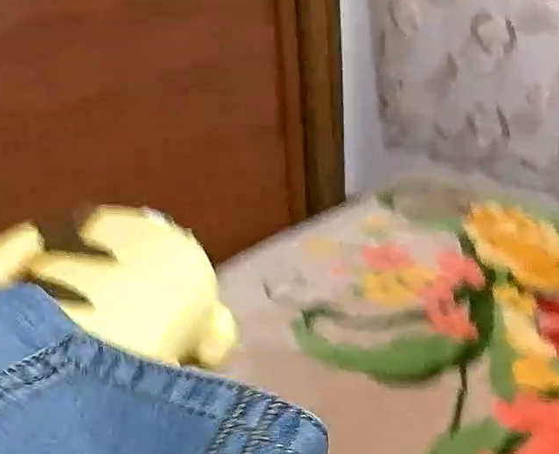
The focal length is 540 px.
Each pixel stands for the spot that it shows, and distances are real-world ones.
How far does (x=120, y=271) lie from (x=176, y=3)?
405mm

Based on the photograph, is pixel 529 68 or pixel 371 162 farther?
pixel 371 162

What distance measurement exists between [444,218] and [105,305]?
63.9 centimetres

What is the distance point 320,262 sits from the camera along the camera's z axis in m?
0.75

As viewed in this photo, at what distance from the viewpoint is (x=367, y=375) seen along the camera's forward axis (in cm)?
54.1

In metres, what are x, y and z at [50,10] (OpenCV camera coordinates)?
(-0.239, -0.250, 0.529)

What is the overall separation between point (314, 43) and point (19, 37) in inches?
20.51

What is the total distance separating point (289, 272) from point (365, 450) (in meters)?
0.30

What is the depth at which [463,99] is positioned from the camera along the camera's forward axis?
164.3 cm

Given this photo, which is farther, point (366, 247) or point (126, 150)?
point (366, 247)

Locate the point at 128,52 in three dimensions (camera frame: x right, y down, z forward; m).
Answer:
(-0.176, -0.219, 0.627)

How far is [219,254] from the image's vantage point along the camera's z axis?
0.83m

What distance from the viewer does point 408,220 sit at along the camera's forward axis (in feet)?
2.90

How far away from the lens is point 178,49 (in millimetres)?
690

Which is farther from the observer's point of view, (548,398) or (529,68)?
(529,68)

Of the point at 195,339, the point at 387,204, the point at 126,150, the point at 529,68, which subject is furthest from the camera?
the point at 529,68

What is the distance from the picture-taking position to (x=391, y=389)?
526 millimetres

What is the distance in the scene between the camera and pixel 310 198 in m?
1.01

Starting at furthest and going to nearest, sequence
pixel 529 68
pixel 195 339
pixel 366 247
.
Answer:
pixel 529 68 → pixel 366 247 → pixel 195 339

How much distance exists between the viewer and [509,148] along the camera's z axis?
5.237ft

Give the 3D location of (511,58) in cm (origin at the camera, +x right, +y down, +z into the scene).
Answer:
(67.6, -54.0, 149.6)

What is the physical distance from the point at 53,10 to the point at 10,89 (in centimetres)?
10.0

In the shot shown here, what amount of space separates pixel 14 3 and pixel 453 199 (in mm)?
774
